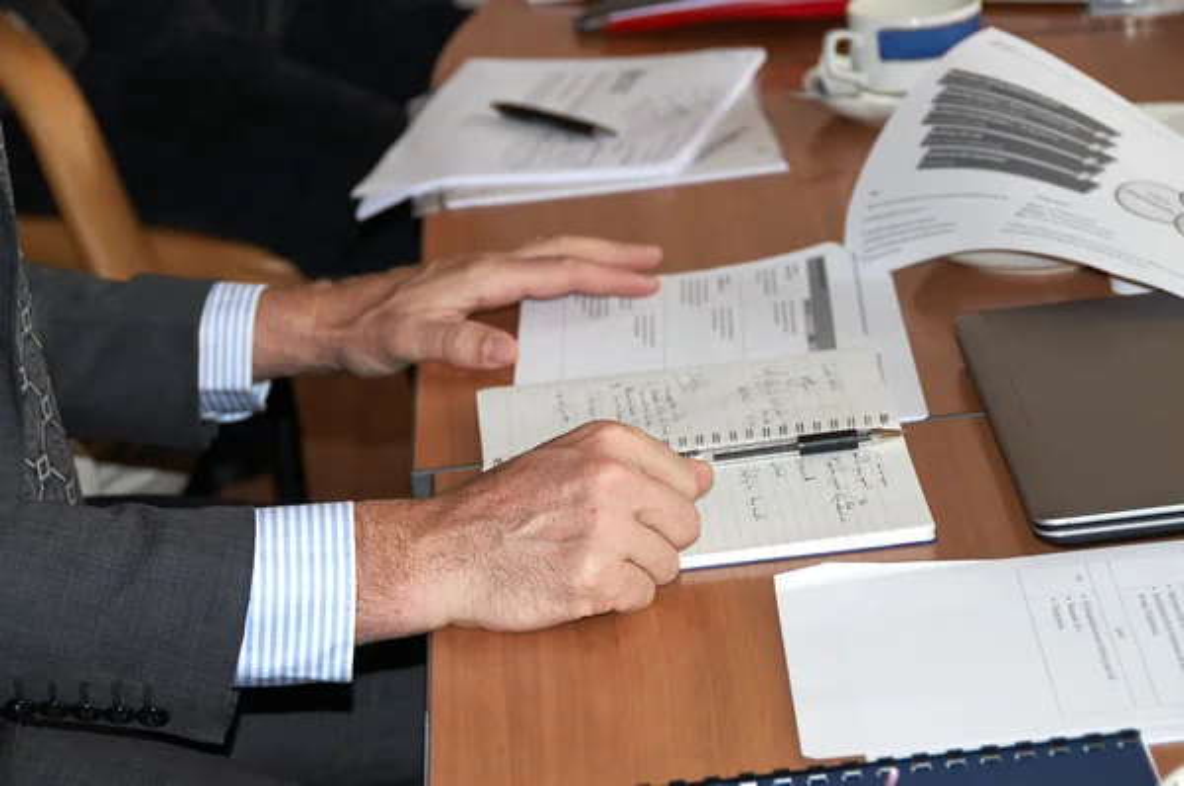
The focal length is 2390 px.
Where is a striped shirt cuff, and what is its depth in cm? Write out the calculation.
Pixel: (300, 597)
Edges: (289, 684), (312, 506)
Apparent size = √((312 − 289)² + (684 − 506)²) = 179 px
Physical size ≈ 8.5 cm
Distance from the camera = focal length × physical size ÷ apparent size = 2390 × 8.5 ÷ 179 = 113.5 cm
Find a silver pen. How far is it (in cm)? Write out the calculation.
Pixel: (794, 445)
Edges: (679, 455), (902, 431)
Apparent size = √((902 − 679)² + (455 − 431)²) = 224 px
Physical size ≈ 11.0 cm
Distance from the camera = focal length × physical size ÷ apparent size = 2390 × 11.0 ÷ 224 = 117.4 cm
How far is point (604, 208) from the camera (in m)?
1.476
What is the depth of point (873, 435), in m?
1.176
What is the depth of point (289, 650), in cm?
113.6
